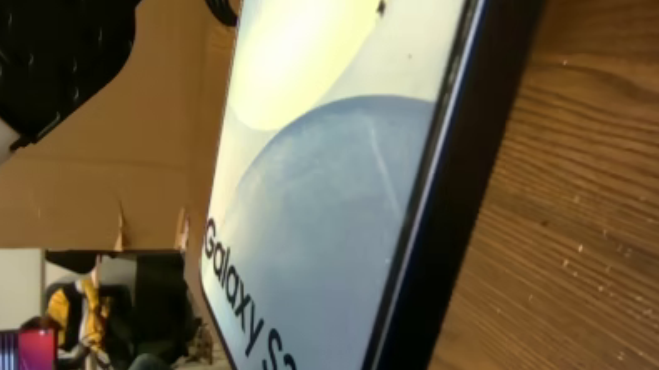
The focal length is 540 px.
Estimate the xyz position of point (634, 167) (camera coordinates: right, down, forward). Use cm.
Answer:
(12.6, -0.7, 23.4)

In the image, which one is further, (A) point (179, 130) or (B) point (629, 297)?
(A) point (179, 130)

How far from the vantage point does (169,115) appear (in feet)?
2.731

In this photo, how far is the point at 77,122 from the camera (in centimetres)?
76.6

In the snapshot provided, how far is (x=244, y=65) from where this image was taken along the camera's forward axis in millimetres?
107

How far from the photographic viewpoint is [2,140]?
0.590 feet

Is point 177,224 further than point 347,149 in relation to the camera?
Yes

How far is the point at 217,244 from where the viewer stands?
0.110 metres

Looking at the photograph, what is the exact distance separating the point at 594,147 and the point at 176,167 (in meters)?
0.706

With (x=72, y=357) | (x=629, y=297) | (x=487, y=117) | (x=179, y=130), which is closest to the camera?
(x=487, y=117)

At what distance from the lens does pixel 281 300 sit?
79mm

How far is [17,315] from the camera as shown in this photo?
127.43 inches

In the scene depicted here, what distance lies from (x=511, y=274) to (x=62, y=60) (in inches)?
9.16

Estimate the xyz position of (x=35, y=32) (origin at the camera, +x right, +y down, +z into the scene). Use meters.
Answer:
(-0.095, -0.049, 0.169)

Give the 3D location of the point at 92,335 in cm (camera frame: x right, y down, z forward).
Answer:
(-142.8, 90.9, 312.1)

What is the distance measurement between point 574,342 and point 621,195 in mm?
71

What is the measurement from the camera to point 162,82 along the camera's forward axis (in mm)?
818

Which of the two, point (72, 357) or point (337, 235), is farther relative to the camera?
point (72, 357)

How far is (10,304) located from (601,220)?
12.290 feet

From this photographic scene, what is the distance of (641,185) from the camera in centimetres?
23.1

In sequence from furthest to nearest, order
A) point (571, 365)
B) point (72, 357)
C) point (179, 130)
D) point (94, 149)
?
point (72, 357), point (179, 130), point (94, 149), point (571, 365)

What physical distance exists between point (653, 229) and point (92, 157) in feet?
2.443

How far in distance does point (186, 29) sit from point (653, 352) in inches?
29.89
